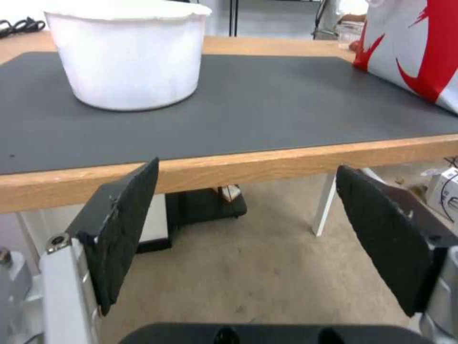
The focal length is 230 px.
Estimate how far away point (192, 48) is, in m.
0.318
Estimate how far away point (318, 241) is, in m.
1.250
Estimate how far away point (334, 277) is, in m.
1.081
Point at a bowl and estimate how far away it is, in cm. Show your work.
Pixel: (129, 58)
Opposite edges: (59, 55), (201, 55)
Size in pixels = 201 − 59 = 142 px
Actual size ≈ 18.1 cm
Depth = focal length × actual size ÷ size in pixels = 230 × 18.1 ÷ 142 = 29.3 cm
